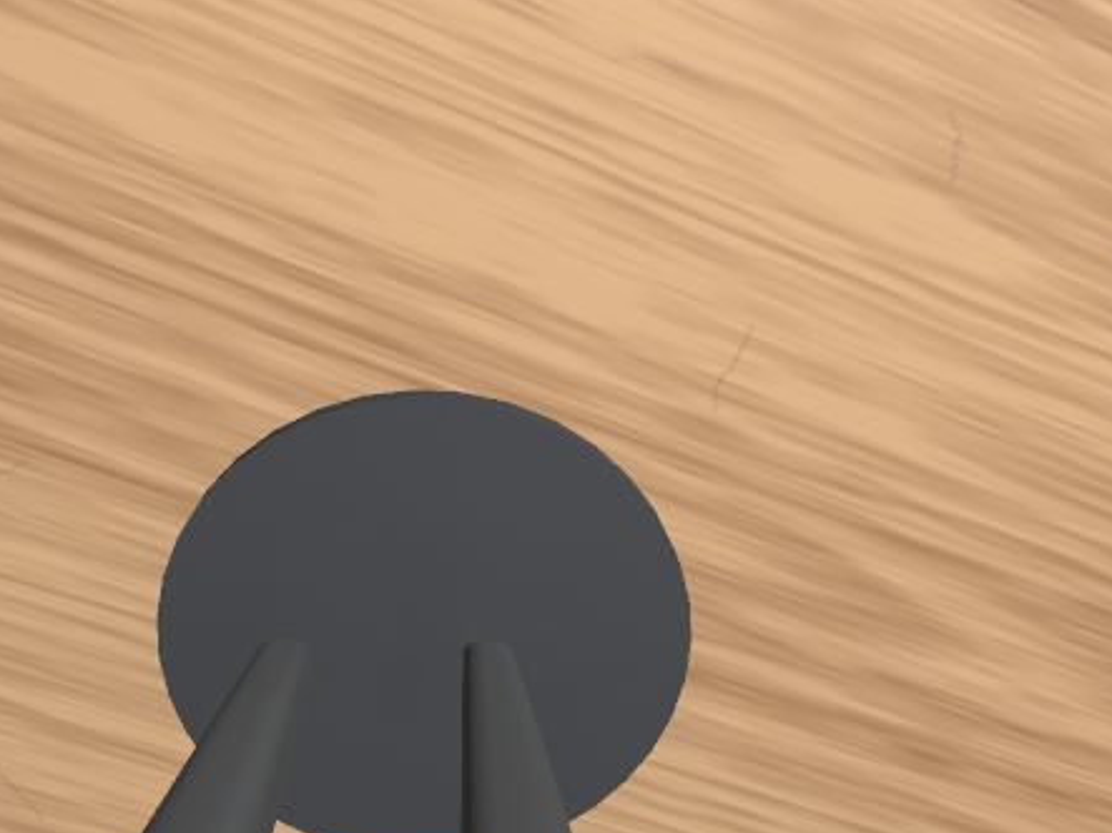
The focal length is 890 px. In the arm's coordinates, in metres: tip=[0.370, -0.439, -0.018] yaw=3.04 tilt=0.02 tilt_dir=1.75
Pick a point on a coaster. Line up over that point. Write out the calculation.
Coaster: at (415, 578)
Spot straight below the gripper: (399, 575)
Gap right in the image ≈ 0.002 m
Gap up in the image ≈ -0.001 m
Image right, in the arm's axes = (cos(yaw), sin(yaw)) = (cos(3.04), sin(3.04)) = (-0.995, 0.101)
Image up, in the arm's axes = (-sin(yaw), cos(yaw)) = (-0.101, -0.995)
Move = gap right × image right + gap up × image up = 0.002 × (-0.995, 0.101) + (-0.001) × (-0.101, -0.995) = (-0.002, 0.001) m
Target = tip + move = (0.370, -0.439) + (-0.002, 0.001) = (0.368, -0.438) m
Length of the move = √((-0.002)² + 0.001²) = 0.002 m
Lined up before moving (within 0.02 m)? 0.002 < 0.02, so yes
